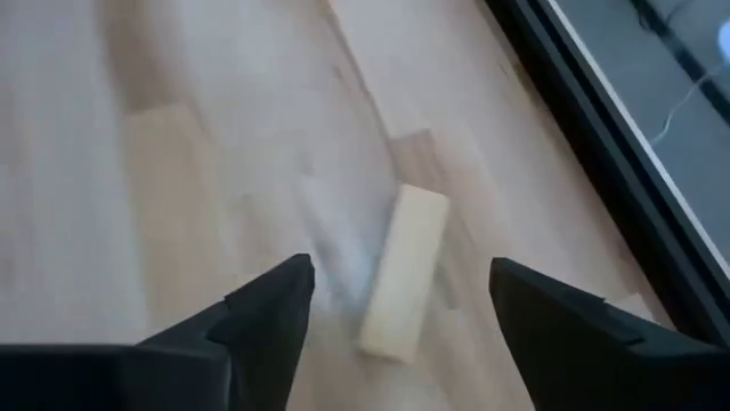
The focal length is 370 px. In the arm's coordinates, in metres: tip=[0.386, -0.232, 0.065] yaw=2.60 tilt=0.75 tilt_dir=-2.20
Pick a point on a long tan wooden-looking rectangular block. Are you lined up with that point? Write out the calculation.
Long tan wooden-looking rectangular block: pixel (396, 309)
Spot straight below the gripper: (384, 299)
Error right in the image ≈ 0.005 m
Error up in the image ≈ -0.004 m
Image right, in the arm's axes = (cos(yaw), sin(yaw)) = (cos(2.60), sin(2.60)) = (-0.857, 0.516)
Image up, in the arm's axes = (-sin(yaw), cos(yaw)) = (-0.516, -0.857)
Move = error right × image right + error up × image up = 0.005 × (-0.857, 0.516) + (-0.004) × (-0.516, -0.857) = (-0.002, 0.006) m
Goal = tip + move = (0.386, -0.232) + (-0.002, 0.006) = (0.384, -0.226) m
Length of the move = √((-0.002)² + 0.006²) = 0.006 m
Lined up (within 0.02 m)? 0.006 < 0.02, so yes
